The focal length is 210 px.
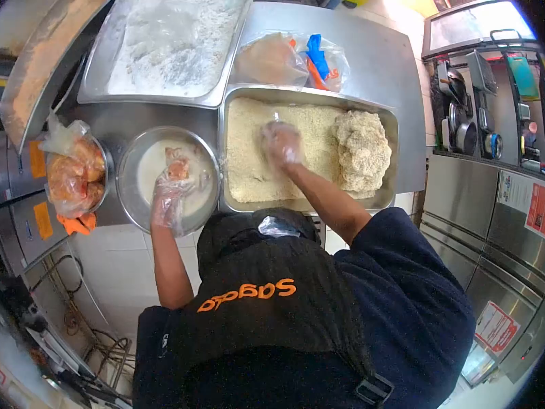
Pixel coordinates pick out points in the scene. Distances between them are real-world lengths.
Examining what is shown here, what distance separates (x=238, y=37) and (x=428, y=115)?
2.070m

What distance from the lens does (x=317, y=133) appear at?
584 mm

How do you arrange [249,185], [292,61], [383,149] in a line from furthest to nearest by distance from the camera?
[249,185]
[383,149]
[292,61]

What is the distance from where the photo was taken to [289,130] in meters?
0.519

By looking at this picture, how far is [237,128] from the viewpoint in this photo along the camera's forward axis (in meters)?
0.505

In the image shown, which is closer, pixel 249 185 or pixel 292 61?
pixel 292 61

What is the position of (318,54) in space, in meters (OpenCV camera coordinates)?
(0.132, -0.402, 0.448)

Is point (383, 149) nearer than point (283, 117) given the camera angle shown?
Yes

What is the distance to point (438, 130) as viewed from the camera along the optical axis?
1449mm

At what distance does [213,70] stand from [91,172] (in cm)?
41.1

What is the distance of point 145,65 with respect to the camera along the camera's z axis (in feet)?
1.097

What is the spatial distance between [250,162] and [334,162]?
25.3 centimetres

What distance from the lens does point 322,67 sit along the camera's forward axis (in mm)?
458

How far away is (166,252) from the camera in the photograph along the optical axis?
39.3 centimetres

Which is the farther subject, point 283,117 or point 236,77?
point 283,117

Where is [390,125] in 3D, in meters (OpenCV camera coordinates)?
(0.393, -0.256, 0.572)

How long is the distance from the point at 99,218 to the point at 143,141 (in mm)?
1912

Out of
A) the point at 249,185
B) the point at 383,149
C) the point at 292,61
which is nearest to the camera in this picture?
the point at 292,61

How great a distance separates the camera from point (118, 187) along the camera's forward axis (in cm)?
42.1

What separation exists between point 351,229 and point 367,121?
0.309 m

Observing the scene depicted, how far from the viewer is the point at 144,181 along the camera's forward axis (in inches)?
19.77

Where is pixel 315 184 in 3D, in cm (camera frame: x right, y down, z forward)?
(9.0, -4.2, 43.3)

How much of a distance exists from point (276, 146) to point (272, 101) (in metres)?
0.143
